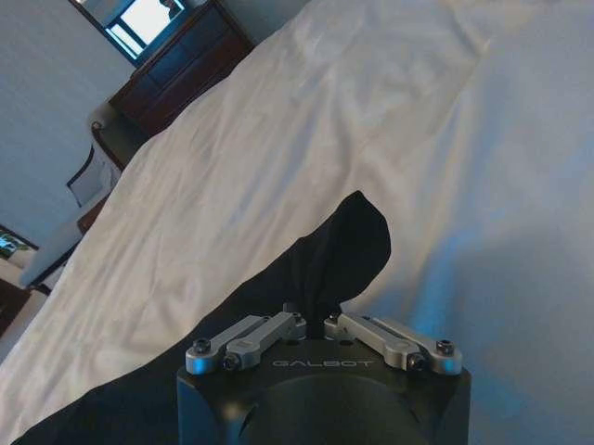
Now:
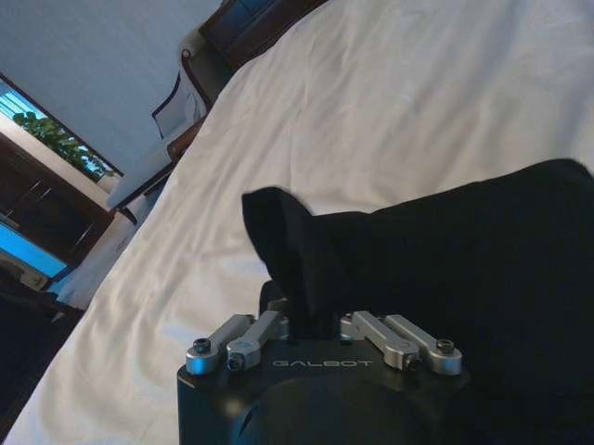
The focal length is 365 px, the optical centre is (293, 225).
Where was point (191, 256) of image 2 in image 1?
[76, 346]
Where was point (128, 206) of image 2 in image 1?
[45, 282]
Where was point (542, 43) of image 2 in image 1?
[316, 158]
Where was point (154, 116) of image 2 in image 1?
[69, 185]
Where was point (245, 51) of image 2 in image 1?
[157, 119]
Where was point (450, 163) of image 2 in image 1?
[251, 257]
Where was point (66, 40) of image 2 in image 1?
out of view
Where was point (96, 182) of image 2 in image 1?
[8, 258]
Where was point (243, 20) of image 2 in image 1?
[152, 92]
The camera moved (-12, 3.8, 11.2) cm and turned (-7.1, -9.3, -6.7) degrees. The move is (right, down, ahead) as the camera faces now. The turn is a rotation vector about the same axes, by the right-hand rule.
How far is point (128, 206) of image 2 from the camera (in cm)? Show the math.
Match in image 1: (45, 282)
Lens distortion: small
Without the rotation = (45, 282) rotated by (7.1, 9.3, 6.7) degrees = (123, 210)
Disparity in x = 123 - 128 = -5 px, too small to triangulate
Depth ≈ 434.8 cm
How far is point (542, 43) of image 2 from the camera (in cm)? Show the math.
Match in image 1: (316, 158)
Lens distortion: small
Without the rotation = (316, 158) rotated by (7.1, 9.3, 6.7) degrees = (389, 114)
Disparity in x = 389 - 542 = -153 px
Pixels from centre = 389 - 293 = 96 px
Depth = (focal length * move right - pixels from centre * move ahead) / disparity = (365 * (-12) - 96 * 11.2) / (-153) = (-4380 - 1075.2) / (-153) = -5455.2 / (-153) = 35.7 cm
